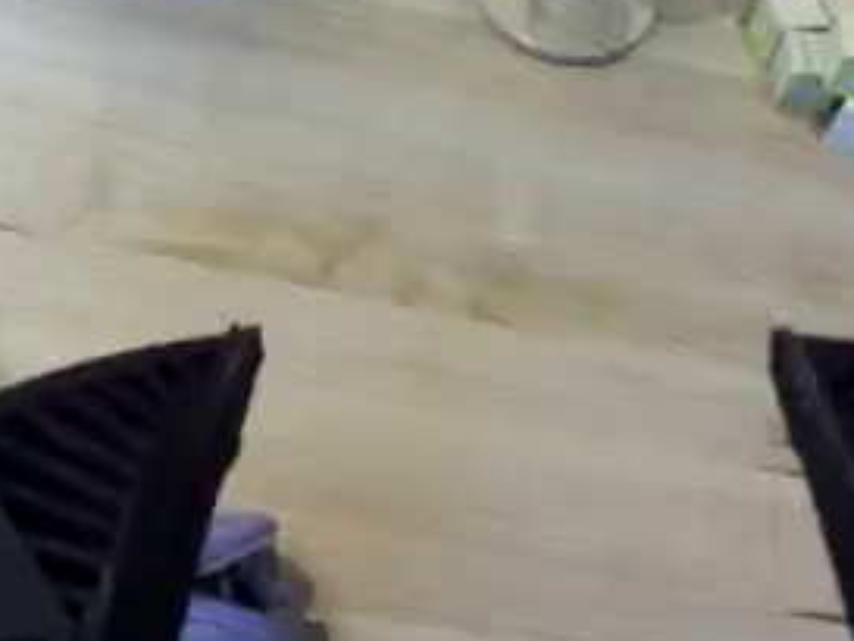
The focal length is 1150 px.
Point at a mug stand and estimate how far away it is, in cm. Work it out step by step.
Location: (577, 17)
Endpoints: (481, 5), (656, 16)
Span in pixels = sqrt((656 - 481)^2 + (16 - 5)^2) = 175 px
Real span: about 9.6 cm
Depth = focal length * real span / span in pixels = 1150 * 9.6 / 175 = 63.1 cm
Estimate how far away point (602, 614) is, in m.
0.451
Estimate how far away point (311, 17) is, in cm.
60.0
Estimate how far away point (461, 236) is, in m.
0.539
